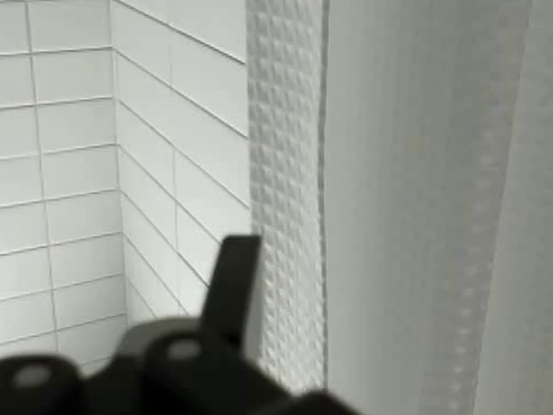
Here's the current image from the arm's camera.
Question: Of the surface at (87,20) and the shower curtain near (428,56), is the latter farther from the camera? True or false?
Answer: false

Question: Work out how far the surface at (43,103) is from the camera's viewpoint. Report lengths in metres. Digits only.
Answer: 1.217

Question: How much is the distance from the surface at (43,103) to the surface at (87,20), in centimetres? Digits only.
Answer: 13.5

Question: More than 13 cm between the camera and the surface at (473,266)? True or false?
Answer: true

